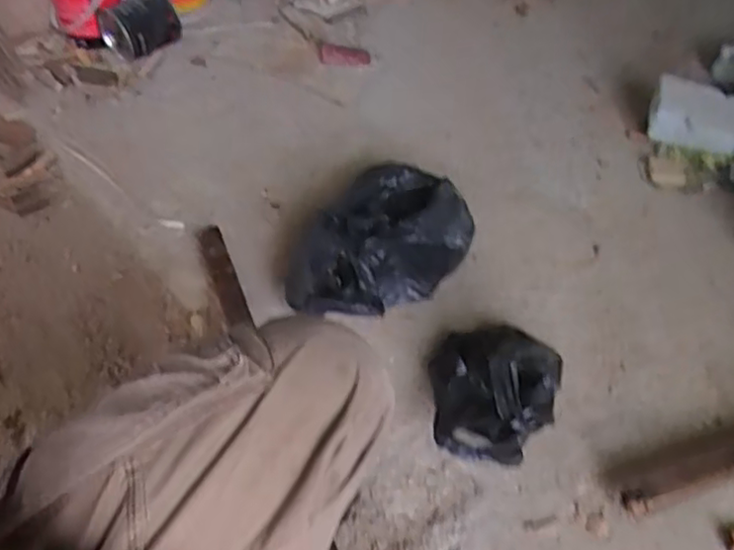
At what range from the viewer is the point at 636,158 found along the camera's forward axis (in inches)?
45.46

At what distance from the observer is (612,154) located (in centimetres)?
116.7

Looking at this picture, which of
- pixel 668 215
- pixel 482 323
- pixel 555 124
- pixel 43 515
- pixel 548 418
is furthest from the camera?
pixel 555 124

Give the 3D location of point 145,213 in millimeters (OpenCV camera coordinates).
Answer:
(-348, -97, 1050)

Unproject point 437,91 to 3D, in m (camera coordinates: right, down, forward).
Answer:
(0.134, -0.348, 1.268)

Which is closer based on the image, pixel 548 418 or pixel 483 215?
pixel 548 418

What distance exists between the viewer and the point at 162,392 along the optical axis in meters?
0.392

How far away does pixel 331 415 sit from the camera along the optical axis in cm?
39.7

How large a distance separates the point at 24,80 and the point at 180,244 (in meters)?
0.572

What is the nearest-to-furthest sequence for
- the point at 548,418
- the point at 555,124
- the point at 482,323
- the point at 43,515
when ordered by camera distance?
the point at 43,515, the point at 548,418, the point at 482,323, the point at 555,124

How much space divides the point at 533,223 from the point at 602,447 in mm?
383

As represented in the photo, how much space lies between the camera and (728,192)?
109.5 centimetres

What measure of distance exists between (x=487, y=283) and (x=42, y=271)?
2.208 feet

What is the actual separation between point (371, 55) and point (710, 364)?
3.065 ft

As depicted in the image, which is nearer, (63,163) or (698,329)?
(698,329)

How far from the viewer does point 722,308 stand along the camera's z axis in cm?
93.2

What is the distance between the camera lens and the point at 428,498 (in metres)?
0.744

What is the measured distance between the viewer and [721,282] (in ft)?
3.192

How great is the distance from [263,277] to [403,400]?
342 mm

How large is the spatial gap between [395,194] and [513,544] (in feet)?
1.644

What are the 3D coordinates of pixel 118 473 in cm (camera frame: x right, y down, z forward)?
(-13.8, 11.0, 37.0)

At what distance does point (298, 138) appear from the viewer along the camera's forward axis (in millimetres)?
1248

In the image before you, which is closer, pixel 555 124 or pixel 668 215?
pixel 668 215
